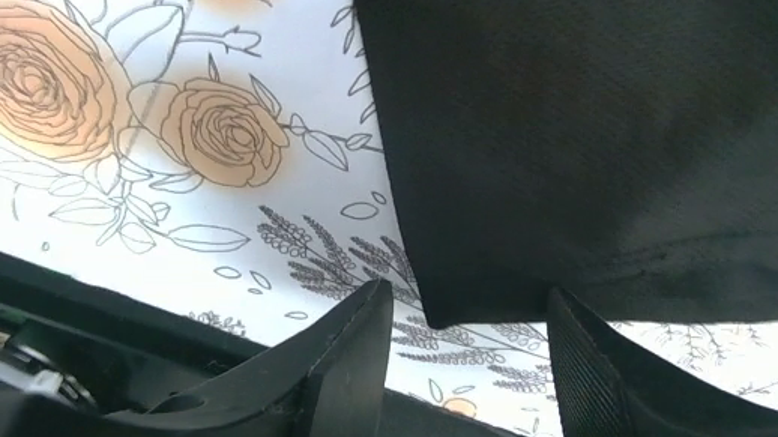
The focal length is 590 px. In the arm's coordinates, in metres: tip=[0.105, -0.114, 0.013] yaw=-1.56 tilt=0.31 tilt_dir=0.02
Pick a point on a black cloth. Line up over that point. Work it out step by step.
Black cloth: pixel (666, 80)
Where the gripper would land: (463, 295)
Error right in the picture ≈ 0.040 m
Error up in the picture ≈ 0.058 m
Picture right, in the arm's axes = (cos(yaw), sin(yaw)) = (cos(-1.56), sin(-1.56)) = (0.011, -1.000)
Picture up, in the arm's axes = (-sin(yaw), cos(yaw)) = (1.000, 0.011)
Move = error right × picture right + error up × picture up = 0.040 × (0.011, -1.000) + 0.058 × (1.000, 0.011) = (0.058, -0.039) m
New position = tip + move = (0.105, -0.114) + (0.058, -0.039) = (0.163, -0.153) m
Distance to move = √(0.058² + (-0.039)²) = 0.070 m
Lined up already (within 0.02 m)? 0.070 ≥ 0.02, so no
